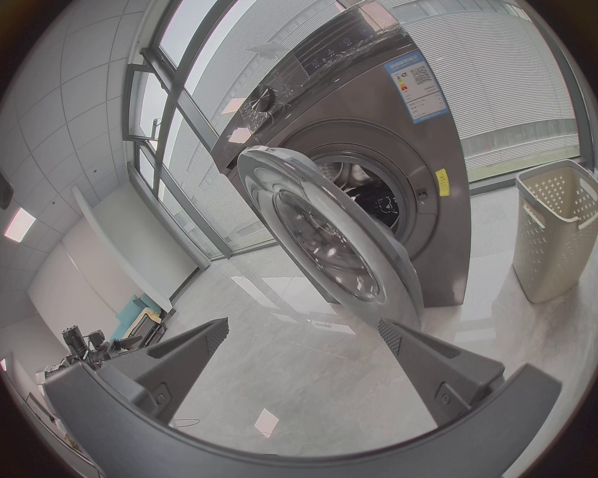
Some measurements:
pixel [337, 137] vs pixel [239, 206], which is further away
Use a full sentence. Comparing pixel [239, 206] and pixel [337, 137], the more distant object is pixel [239, 206].
What's the camera depth reading for pixel [224, 303] (cm)? A rough figure will do. Use a full sentence. In this image, the depth of pixel [224, 303] is roughly 146 cm.
am i right that pixel [346, 312] is further from camera than pixel [283, 90] Yes
How far does pixel [400, 179] lie from the point of view of this shot (cm)? A rough figure will do. Use a full sentence. Pixel [400, 179] appears at a camera distance of 28 cm.
Along the viewing direction, how far away is pixel [283, 112] (cm)? A rough figure will do. Use a full sentence. In camera coordinates, pixel [283, 112] has a depth of 28 cm.
What distance separates pixel [346, 312] from pixel [239, 206] (cm)? A rough figure will do. Use a full sentence. A straight line from pixel [346, 312] to pixel [239, 206] would be 161 cm long.
What's the 3D distance pixel [283, 90] to pixel [337, 137] (cm)? A rough figure will do. Use a full sentence. The 3D distance between pixel [283, 90] and pixel [337, 137] comes to 14 cm.
